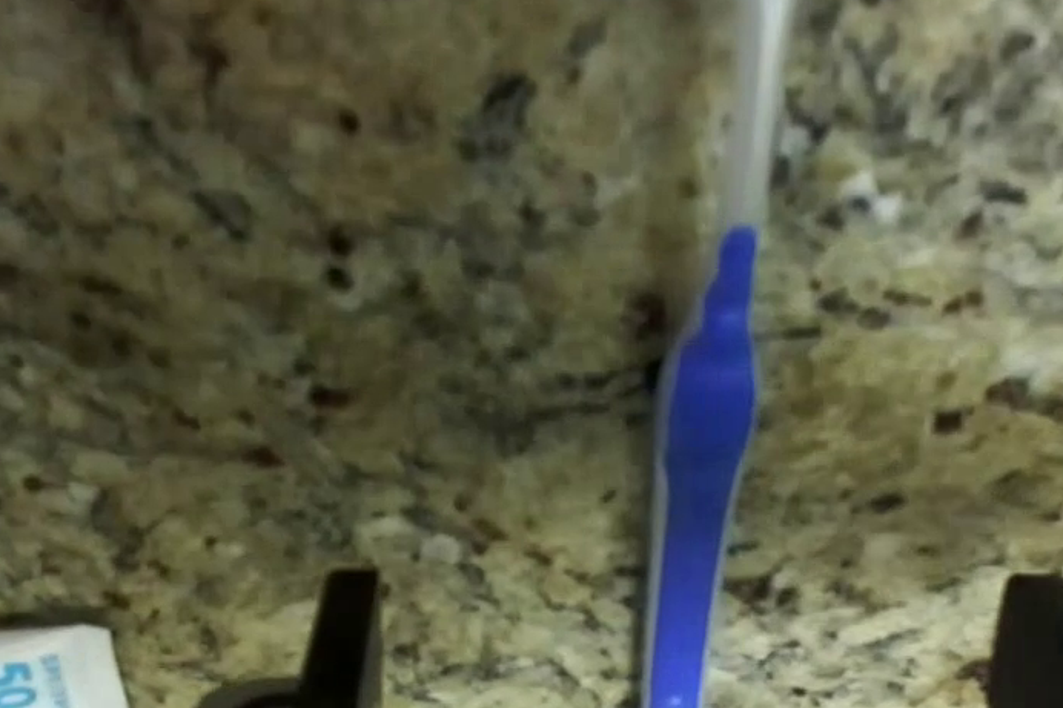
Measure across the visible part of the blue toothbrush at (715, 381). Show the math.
Physical size ≈ 1.2 cm
Opposite edges: (661, 373), (755, 387)
Apparent size = √((755 − 661)² + (387 − 373)²) = 95 px
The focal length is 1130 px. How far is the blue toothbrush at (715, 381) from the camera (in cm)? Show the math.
Depth = focal length × physical size / apparent size = 1130 × 1.2 / 95 = 14.3 cm
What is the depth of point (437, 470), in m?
0.165
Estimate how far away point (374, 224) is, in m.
0.138
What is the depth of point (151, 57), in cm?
12.4
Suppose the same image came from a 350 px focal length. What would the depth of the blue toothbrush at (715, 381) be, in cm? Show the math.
Depth = focal length × physical size / apparent size = 350 × 1.2 / 95 = 4.4 cm
